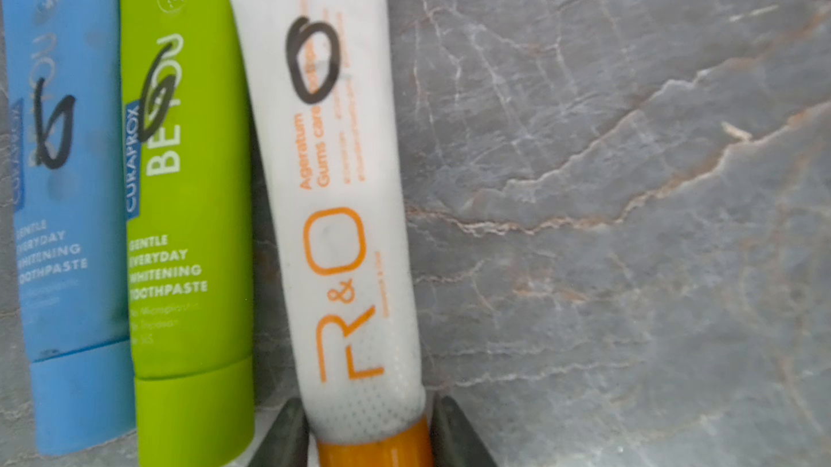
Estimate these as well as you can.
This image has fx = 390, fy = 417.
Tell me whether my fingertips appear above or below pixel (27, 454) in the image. above
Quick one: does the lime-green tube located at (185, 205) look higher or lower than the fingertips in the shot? higher
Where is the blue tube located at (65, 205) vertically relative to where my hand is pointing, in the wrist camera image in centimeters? up by 3.8
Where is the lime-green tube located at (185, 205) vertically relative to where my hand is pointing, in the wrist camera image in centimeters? up by 4.0
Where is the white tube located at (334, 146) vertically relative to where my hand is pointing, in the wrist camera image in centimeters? up by 5.8
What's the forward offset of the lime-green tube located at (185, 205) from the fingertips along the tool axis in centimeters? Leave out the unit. 2.6
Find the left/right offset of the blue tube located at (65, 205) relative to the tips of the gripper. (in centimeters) left by 8.3
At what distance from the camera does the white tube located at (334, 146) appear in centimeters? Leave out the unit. 8.8
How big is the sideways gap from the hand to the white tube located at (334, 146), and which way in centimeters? left by 0.8
